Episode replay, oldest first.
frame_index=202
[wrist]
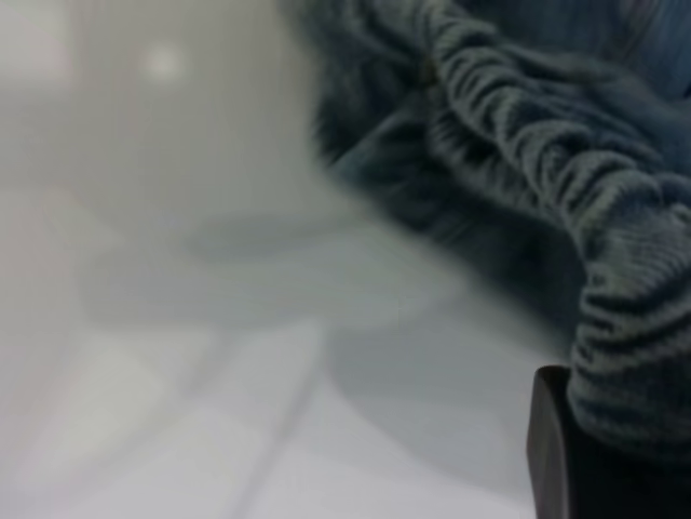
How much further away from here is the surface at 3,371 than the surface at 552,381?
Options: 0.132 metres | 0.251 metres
0.132 metres
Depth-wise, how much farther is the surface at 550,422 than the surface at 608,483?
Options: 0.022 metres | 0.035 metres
0.022 metres
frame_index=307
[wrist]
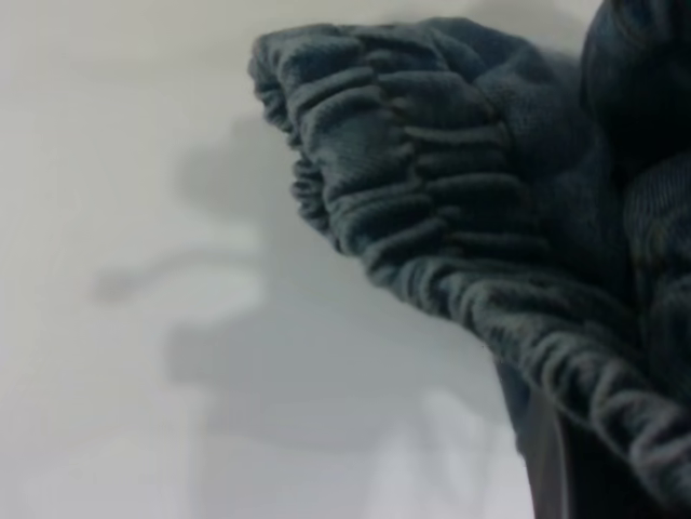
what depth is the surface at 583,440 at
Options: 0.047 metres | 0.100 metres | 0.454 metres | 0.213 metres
0.100 metres
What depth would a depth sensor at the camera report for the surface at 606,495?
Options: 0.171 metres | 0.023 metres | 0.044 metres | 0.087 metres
0.087 metres
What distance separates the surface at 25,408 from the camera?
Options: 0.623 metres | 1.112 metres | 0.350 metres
0.350 metres
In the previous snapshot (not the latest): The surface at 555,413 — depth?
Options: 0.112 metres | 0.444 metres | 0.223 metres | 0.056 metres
0.112 metres
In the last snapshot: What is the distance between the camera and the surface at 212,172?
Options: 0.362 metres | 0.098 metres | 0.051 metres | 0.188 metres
0.362 metres
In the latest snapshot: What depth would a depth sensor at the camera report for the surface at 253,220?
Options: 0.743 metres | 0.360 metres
0.360 metres
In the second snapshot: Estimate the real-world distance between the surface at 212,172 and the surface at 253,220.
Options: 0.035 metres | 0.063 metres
0.035 metres
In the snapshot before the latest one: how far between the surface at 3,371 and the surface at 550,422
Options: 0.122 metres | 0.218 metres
0.218 metres
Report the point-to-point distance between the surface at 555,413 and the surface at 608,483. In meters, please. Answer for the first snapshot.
0.021 metres
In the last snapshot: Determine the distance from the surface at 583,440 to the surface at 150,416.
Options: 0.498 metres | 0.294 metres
0.294 metres
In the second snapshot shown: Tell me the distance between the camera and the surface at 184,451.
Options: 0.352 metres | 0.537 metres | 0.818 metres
0.352 metres
